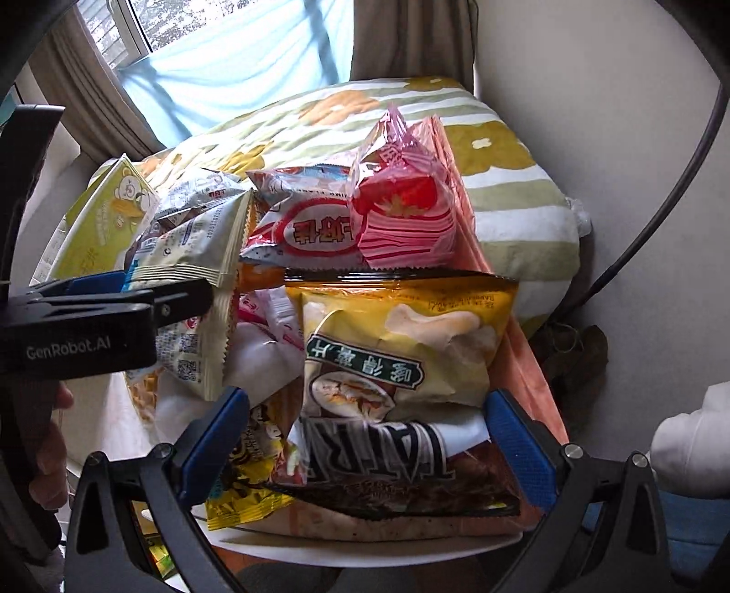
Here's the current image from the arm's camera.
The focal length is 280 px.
**Which has the larger distance to the camera, the spot at (406,76) or the yellow chip bag seen at (401,345)?**
the spot at (406,76)

**Give a pixel on a flowered bed, and its distance along the optical axis in m.**
(501,183), 0.48 m

**So how far away from us is the spot at (562,108) in this picture? A rough figure will do.**
0.46 m

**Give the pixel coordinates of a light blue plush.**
I can't answer that: there isn't a light blue plush in the photo.

